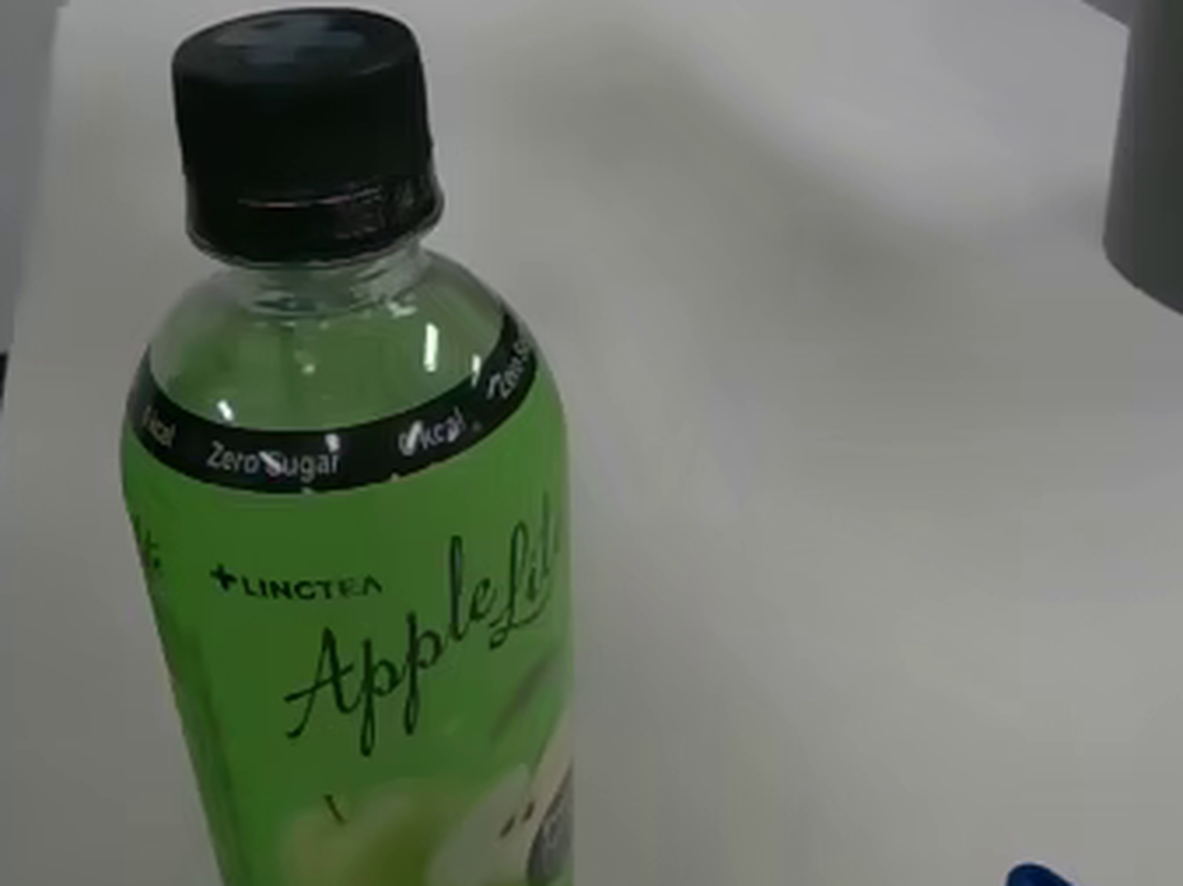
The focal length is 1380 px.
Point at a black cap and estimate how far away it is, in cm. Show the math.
Pixel: (306, 134)
Edges: (184, 151), (423, 121)
Size in pixels = √((423 − 184)² + (151 − 121)²) = 241 px
True size ≈ 2.8 cm
Depth = focal length × true size ÷ size in pixels = 1380 × 2.8 ÷ 241 = 16.0 cm
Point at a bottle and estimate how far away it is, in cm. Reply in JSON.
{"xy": [344, 506], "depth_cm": 16.9}
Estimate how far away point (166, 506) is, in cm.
17.6
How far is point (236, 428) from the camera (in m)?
0.170
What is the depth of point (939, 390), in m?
0.481
